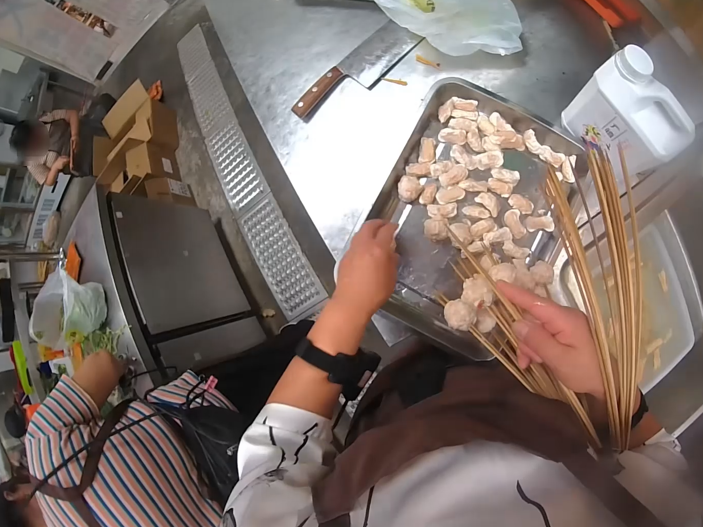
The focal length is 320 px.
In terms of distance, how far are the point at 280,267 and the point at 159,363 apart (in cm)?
83.8

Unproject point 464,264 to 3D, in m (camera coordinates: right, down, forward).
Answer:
(0.178, 0.002, 0.482)

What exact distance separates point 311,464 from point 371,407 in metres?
0.178

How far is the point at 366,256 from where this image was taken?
391 mm

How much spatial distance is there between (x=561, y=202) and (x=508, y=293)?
0.097 m

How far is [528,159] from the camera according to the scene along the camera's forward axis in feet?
1.465

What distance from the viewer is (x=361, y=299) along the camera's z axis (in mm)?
373

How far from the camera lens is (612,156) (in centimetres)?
33.1

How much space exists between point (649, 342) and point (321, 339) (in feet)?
2.651

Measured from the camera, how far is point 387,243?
1.357 ft

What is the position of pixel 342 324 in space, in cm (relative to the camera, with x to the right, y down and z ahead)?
(-1.2, 7.0, 36.1)

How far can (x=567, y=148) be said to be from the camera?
41.2 centimetres

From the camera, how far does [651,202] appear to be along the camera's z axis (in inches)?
15.12

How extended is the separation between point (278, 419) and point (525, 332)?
0.272 meters

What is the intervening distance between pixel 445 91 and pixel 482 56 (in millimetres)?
132

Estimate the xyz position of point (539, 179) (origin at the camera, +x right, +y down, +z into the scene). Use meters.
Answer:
(0.305, -0.140, 0.442)

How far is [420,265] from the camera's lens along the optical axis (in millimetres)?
514

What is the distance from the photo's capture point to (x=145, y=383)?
72.8 centimetres
